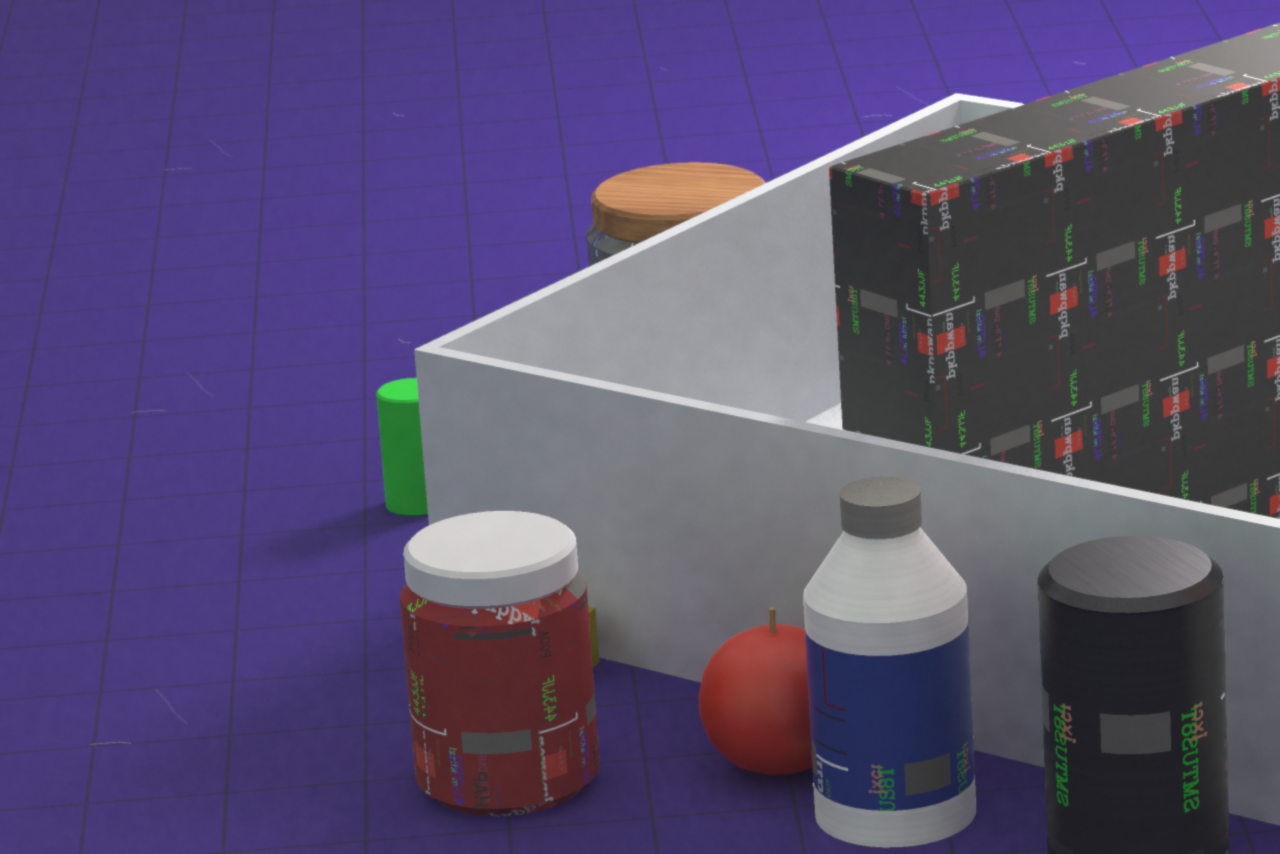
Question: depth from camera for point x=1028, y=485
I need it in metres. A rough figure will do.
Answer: about 1.8 m

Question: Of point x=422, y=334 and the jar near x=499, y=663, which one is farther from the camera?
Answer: point x=422, y=334

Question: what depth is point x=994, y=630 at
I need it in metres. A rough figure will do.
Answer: about 1.9 m

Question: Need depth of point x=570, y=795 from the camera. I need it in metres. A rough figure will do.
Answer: about 1.9 m

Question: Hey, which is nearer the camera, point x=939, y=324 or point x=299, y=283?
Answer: point x=939, y=324

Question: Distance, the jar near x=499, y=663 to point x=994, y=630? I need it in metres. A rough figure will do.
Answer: about 0.2 m

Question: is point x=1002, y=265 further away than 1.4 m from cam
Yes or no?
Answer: yes

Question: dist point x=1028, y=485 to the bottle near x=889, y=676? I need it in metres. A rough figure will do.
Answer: about 0.1 m

